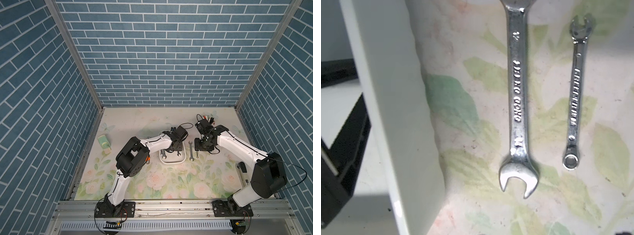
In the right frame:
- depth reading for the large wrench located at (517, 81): 0.17 m.
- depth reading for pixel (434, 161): 0.20 m.
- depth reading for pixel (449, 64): 0.19 m.
